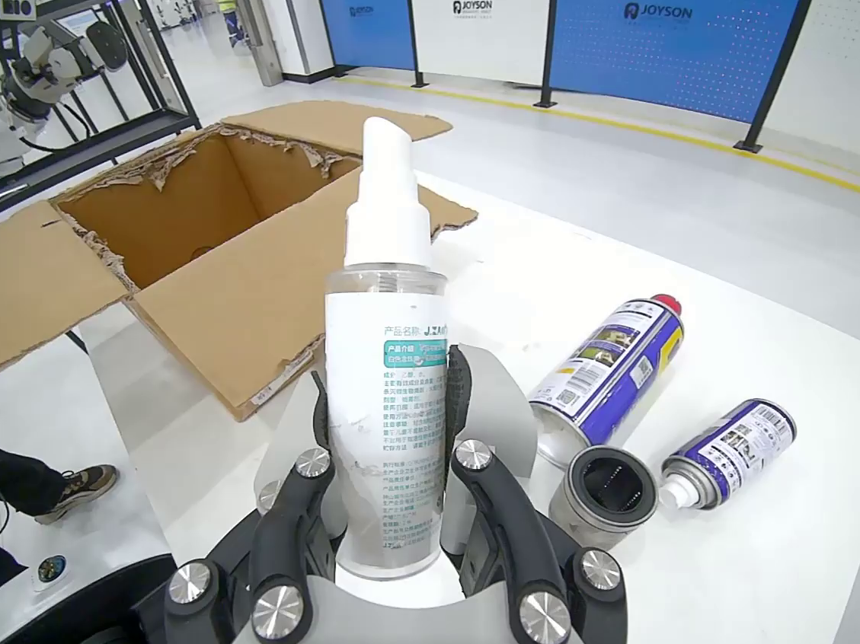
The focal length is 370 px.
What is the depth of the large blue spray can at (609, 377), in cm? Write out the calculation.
Real size ≈ 6.3 cm
Edge pixels: (578, 346), (635, 404)
Apparent size = √((635 - 578)² + (404 - 346)²) = 81 px
Depth = focal length · real size / apparent size = 370 · 6.3 / 81 = 28.8 cm
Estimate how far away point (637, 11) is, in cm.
194.3
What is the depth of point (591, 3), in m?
2.09
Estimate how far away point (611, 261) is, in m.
0.46
